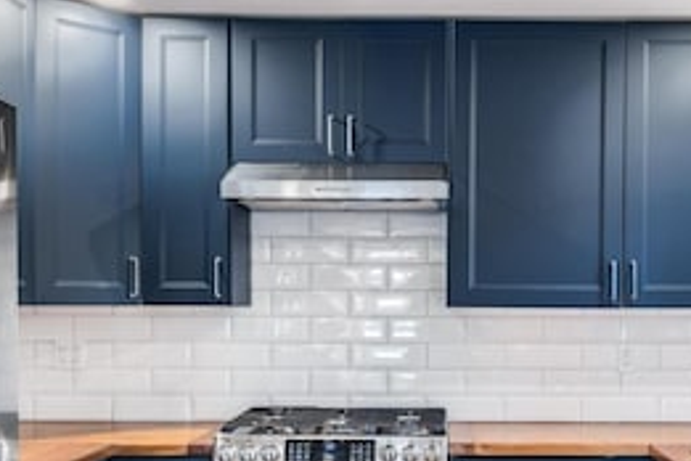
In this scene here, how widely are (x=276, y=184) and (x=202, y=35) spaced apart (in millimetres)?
649

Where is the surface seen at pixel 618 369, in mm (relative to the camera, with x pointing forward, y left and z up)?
(3590, -1040, -529)

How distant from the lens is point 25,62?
3.30m

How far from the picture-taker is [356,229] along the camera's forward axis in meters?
3.71

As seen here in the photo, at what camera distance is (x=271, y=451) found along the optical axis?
10.0ft

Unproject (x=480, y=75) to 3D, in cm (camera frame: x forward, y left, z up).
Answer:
(344, -48, 54)

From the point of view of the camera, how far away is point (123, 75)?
3.53 metres

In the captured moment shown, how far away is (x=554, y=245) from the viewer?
11.1 ft

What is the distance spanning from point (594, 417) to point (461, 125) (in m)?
1.21

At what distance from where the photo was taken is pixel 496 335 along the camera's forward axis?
12.0 ft

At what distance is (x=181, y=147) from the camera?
11.5 ft

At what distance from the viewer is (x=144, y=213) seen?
11.5 feet

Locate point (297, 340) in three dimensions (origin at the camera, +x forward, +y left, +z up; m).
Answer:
(3.72, 0.17, -0.42)

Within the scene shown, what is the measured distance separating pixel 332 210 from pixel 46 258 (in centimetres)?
101

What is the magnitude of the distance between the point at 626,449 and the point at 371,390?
41.3 inches

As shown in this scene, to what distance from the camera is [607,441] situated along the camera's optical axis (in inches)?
120

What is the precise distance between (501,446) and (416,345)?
72cm

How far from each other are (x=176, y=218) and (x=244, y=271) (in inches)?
13.3
